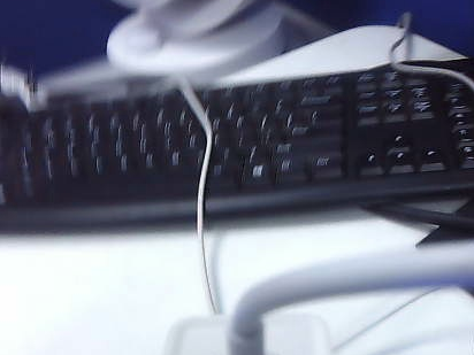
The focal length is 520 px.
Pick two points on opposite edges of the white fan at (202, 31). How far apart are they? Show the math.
Physical span ≈ 19.8 cm
Edge pixels: (113, 31), (282, 31)
Span in the image = 282 - 113 = 169 px
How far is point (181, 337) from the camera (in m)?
0.095
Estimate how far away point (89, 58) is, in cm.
64.8
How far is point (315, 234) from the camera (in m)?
0.341
